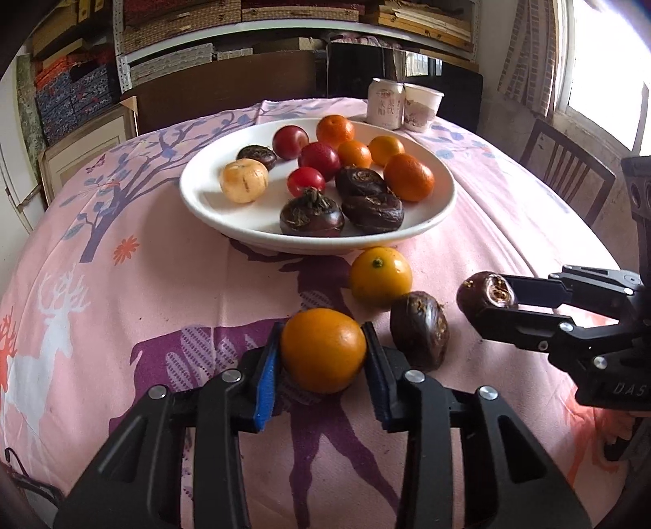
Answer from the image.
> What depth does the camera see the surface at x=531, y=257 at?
It's 17.9 cm away.
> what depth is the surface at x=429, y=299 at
I'd say 11.0 cm.
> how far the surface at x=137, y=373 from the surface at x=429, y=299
Around 16.9 cm, point to point.
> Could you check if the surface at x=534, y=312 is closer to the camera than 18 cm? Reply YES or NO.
YES
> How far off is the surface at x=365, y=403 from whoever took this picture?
That's 11.2 cm.
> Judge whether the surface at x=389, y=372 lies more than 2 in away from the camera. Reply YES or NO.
YES
